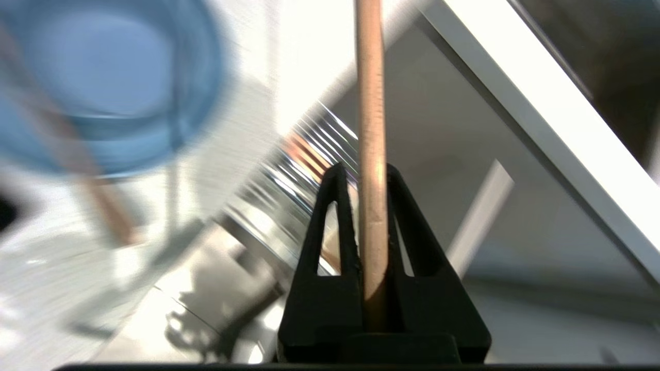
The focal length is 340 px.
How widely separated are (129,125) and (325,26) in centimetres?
22.4

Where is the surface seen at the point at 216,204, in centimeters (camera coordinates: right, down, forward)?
(-9.8, 1.3, 29.6)

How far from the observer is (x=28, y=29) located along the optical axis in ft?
0.813

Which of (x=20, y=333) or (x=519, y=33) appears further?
(x=519, y=33)

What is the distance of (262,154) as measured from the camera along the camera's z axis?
31.8 centimetres

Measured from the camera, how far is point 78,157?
262 millimetres

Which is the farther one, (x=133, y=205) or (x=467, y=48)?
(x=467, y=48)

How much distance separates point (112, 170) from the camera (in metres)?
0.271

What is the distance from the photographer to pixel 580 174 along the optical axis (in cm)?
50.7

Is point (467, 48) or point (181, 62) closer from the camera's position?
point (181, 62)

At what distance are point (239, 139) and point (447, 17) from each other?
33.2 cm

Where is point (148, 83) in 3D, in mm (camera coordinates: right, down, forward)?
(-149, -89, 277)

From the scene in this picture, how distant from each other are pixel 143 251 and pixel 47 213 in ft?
0.239

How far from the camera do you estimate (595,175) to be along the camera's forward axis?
1.618 ft

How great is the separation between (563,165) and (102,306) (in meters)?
0.619

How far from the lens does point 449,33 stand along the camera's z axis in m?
0.454

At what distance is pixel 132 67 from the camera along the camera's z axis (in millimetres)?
273

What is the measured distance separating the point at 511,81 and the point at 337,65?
0.265 m

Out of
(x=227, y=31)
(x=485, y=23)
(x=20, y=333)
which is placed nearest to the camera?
(x=20, y=333)

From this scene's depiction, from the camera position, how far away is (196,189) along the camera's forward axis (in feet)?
0.965

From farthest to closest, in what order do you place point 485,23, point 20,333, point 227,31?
point 485,23 > point 227,31 > point 20,333

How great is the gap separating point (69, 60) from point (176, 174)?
0.378 feet

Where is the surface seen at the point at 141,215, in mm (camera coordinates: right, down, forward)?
(-155, 21, 278)
